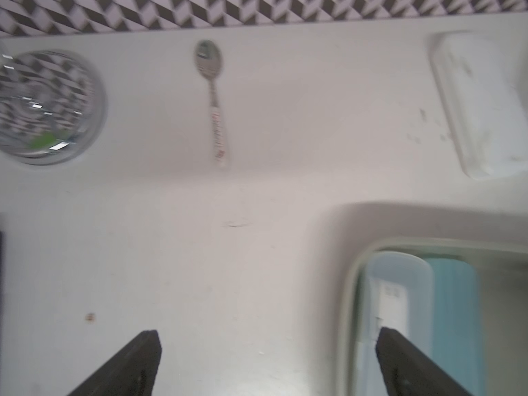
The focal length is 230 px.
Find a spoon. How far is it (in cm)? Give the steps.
Pixel: (208, 54)
Edge pixels: (204, 40), (226, 150)
Apparent size = sqrt((226 - 204)^2 + (150 - 40)^2) = 112 px
True size: about 16.8 cm
Depth = focal length * true size / apparent size = 230 * 16.8 / 112 = 34.5 cm
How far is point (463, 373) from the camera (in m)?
0.257
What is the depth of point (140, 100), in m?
0.331
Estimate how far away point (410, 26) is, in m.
0.376
